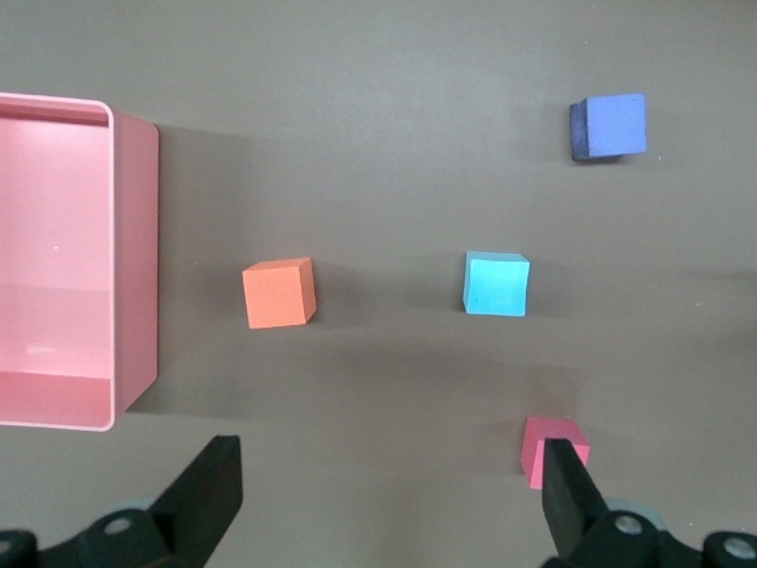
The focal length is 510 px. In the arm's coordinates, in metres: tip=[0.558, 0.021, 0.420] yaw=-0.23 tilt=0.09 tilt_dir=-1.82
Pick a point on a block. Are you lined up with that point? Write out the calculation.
Block: at (494, 276)
Spot straight below the gripper: (418, 246)
Gap right in the picture ~ 0.079 m
Gap up in the picture ~ -0.024 m
Picture right, in the arm's axes = (cos(yaw), sin(yaw)) = (cos(-0.23), sin(-0.23)) = (0.974, -0.228)
Picture up, in the arm's axes = (-sin(yaw), cos(yaw)) = (0.228, 0.974)
Move = gap right * picture right + gap up * picture up = 0.079 * (0.974, -0.228) + (-0.024) * (0.228, 0.974) = (0.071, -0.041) m
New position = tip + move = (0.558, 0.021) + (0.071, -0.041) = (0.629, -0.020) m
Length of the move = sqrt(0.071**2 + (-0.041)**2) = 0.082 m
Lined up (within 0.02 m)? 0.082 >= 0.02, so no
